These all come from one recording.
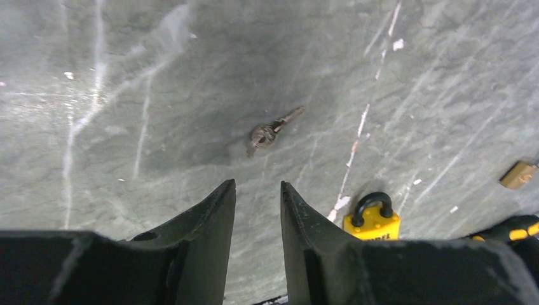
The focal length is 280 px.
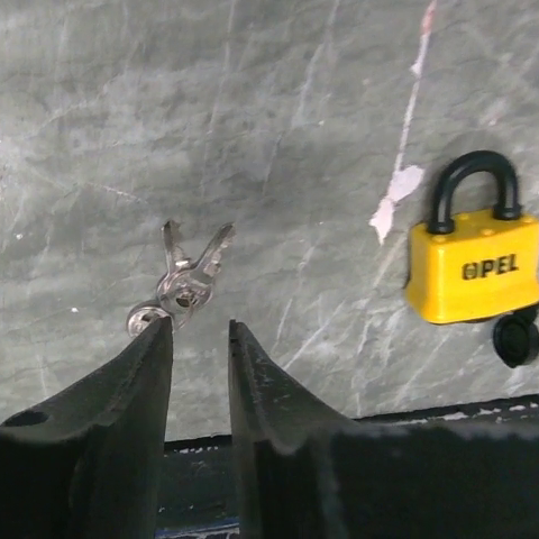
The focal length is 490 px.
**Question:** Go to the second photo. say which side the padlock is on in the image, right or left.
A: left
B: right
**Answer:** B

